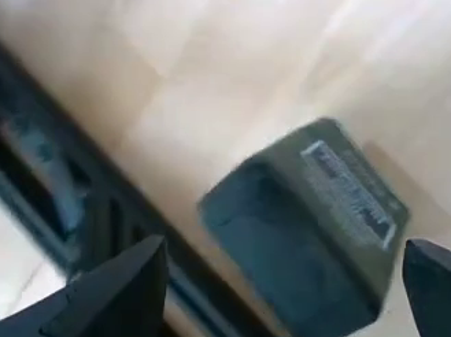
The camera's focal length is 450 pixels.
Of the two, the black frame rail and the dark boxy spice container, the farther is the black frame rail.
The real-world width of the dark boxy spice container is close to 5 centimeters.
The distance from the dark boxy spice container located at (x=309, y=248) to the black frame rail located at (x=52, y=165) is 17 centimeters.
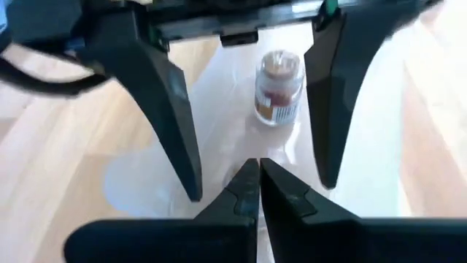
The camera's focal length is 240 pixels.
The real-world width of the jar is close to 4 centimeters.
